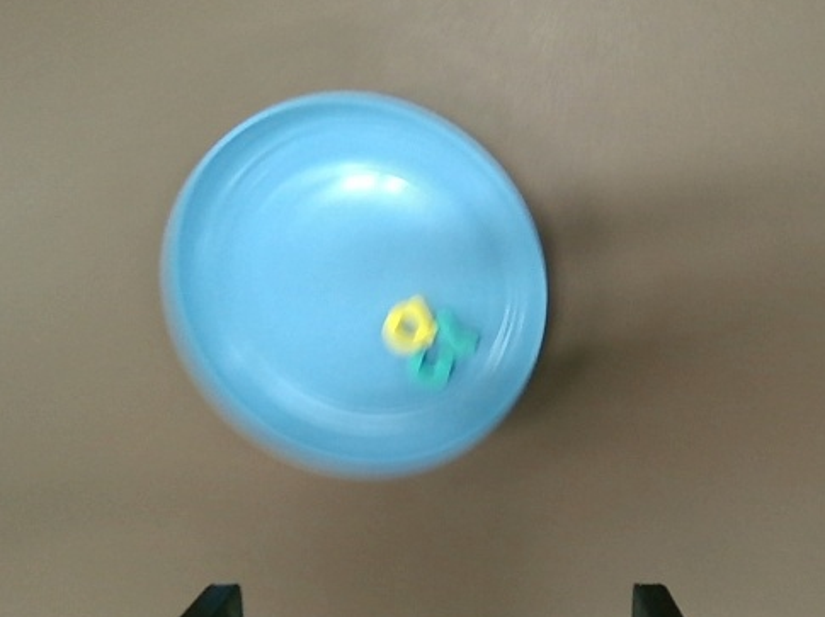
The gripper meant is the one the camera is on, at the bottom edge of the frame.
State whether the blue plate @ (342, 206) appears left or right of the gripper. Left
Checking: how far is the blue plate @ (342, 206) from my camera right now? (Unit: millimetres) Approximately 341 millimetres
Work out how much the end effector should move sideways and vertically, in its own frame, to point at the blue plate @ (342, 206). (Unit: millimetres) Left by 62 millimetres; up by 120 millimetres
